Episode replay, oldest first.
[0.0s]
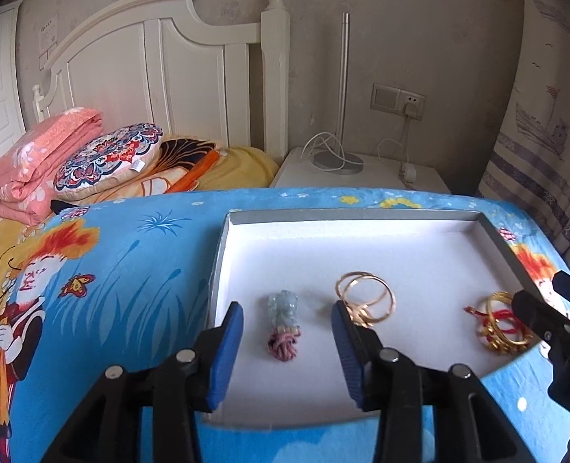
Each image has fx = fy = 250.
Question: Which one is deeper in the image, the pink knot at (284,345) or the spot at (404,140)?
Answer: It's the spot at (404,140).

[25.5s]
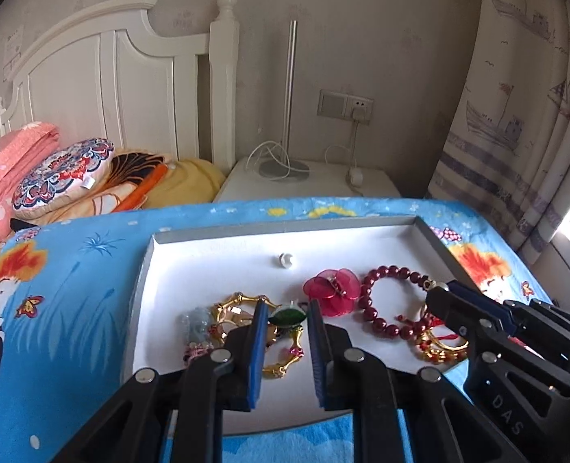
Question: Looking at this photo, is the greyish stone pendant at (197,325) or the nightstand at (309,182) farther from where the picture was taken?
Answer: Farther: the nightstand

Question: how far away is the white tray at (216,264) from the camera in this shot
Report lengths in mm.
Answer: The camera is 213 mm from the white tray at (216,264).

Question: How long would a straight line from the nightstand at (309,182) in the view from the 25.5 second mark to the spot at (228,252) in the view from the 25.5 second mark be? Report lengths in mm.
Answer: That's roughly 503 mm.

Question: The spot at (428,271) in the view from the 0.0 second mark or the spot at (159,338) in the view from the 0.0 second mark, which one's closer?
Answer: It's the spot at (159,338) in the view from the 0.0 second mark.

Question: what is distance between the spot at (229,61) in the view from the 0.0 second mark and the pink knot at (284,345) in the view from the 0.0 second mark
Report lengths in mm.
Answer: Somewhere around 795 mm.

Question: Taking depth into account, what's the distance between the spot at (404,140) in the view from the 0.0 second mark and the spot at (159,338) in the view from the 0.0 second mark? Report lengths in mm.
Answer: ~837 mm

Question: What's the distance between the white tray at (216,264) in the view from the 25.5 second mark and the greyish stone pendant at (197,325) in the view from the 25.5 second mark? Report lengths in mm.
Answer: Approximately 66 mm.

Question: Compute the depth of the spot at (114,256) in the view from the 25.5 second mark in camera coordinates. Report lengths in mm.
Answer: Estimated at 209 mm.

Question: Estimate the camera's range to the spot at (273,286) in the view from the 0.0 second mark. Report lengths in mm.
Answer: I'd say 186 mm.

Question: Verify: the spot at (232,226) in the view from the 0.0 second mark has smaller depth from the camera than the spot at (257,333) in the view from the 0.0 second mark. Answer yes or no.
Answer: no

